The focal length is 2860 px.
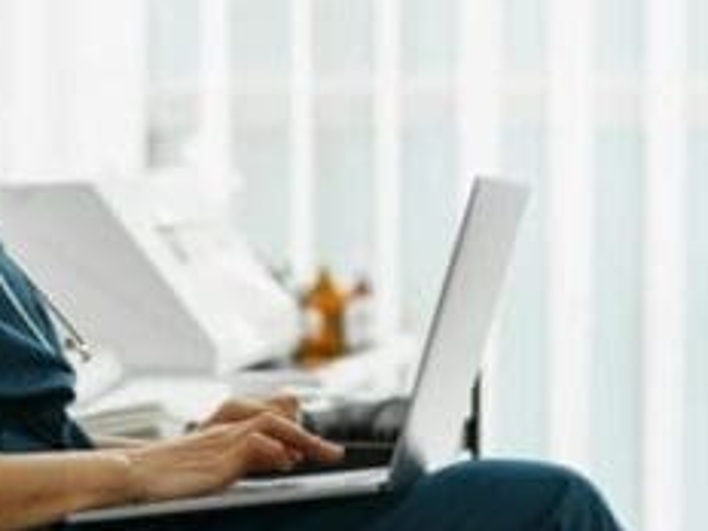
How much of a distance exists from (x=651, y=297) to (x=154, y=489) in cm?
173

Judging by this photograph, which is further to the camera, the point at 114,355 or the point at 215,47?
the point at 215,47

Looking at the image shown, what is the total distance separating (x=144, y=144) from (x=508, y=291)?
589 millimetres

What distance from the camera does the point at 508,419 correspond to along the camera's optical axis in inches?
160

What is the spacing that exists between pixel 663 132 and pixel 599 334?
0.99 ft

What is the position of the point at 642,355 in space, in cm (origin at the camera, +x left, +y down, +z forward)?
(-40, 12, 399)

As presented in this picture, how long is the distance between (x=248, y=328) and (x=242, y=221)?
2.42 feet

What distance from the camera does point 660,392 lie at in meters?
3.97

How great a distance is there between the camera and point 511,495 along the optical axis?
2418mm

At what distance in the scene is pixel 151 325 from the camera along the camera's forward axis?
3293 mm

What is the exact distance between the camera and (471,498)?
2414 mm

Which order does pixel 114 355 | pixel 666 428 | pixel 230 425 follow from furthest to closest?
pixel 666 428 > pixel 114 355 > pixel 230 425

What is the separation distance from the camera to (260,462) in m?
2.34

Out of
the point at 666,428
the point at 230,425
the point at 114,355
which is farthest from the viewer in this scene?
the point at 666,428

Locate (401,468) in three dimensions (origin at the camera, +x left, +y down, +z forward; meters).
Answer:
(-0.04, 0.17, 2.37)

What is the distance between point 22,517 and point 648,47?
1.82 metres

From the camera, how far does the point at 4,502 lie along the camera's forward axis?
2297 mm

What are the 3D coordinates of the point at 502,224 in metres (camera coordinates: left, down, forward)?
(-0.13, -0.04, 2.54)

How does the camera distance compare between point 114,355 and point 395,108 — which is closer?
point 114,355

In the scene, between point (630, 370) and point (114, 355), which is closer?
point (114, 355)

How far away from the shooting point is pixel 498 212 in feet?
8.24

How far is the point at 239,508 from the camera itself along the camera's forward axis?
2387 mm

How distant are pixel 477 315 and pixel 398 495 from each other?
0.19 meters
